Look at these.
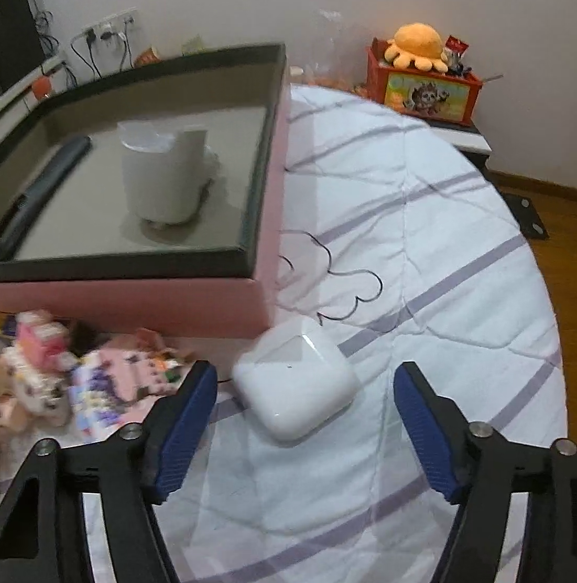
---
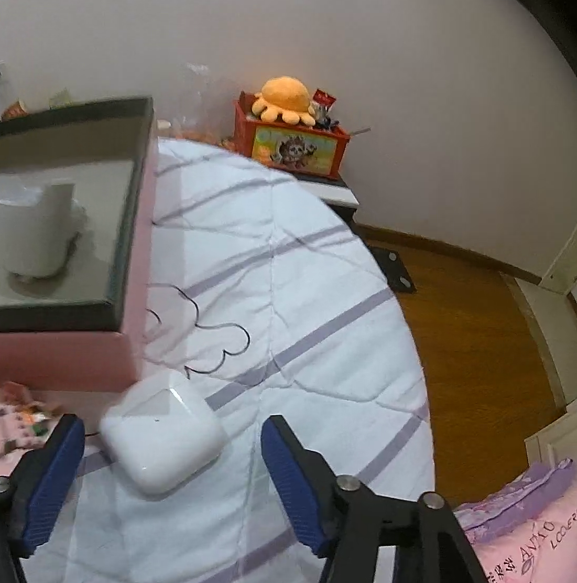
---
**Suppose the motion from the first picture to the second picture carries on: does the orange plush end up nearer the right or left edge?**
left

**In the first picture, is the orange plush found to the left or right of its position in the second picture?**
right

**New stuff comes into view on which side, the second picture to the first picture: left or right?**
left

